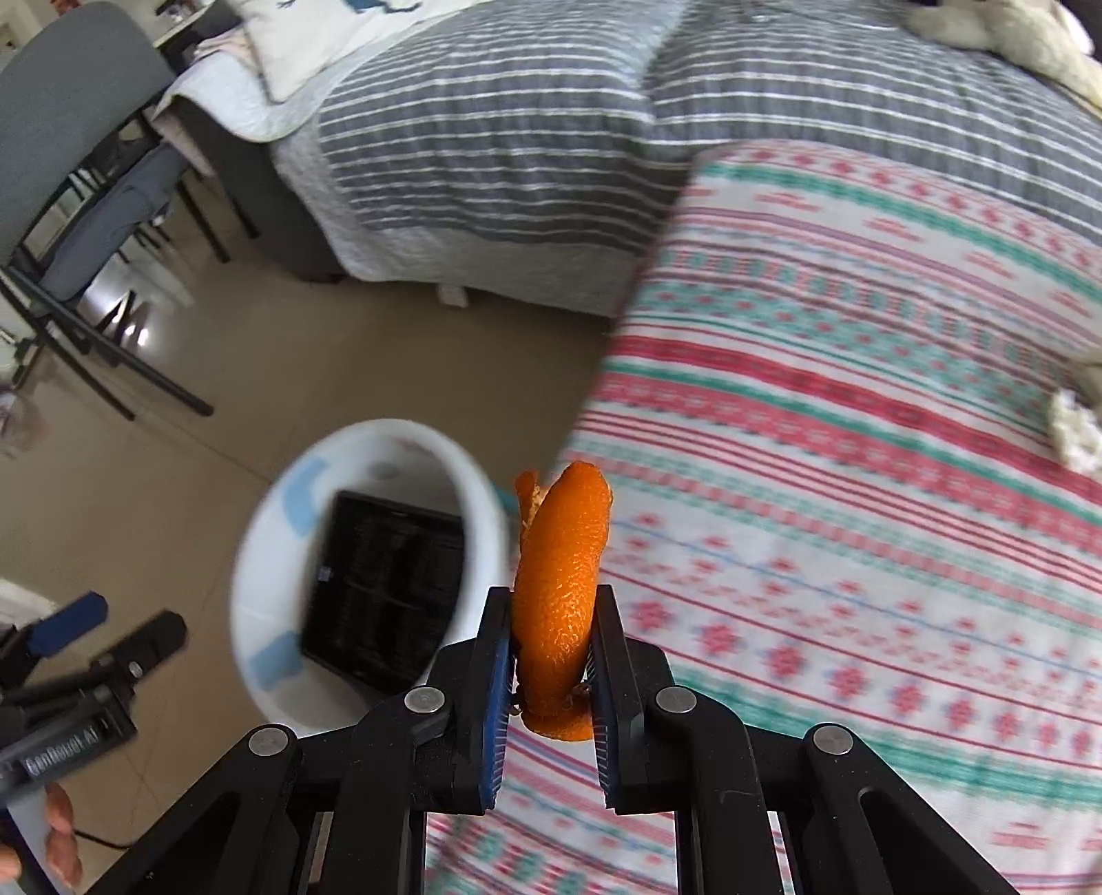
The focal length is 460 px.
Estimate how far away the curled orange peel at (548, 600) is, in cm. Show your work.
Physical size: about 1.9 cm
Edges: (511, 599), (594, 602)
Size in the image = sqrt((594 - 511)^2 + (602 - 599)^2) = 83 px
Depth = focal length * physical size / size in the image = 460 * 1.9 / 83 = 10.5 cm
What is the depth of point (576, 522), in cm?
10.6
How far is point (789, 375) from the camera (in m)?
0.189
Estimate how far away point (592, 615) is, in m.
0.100
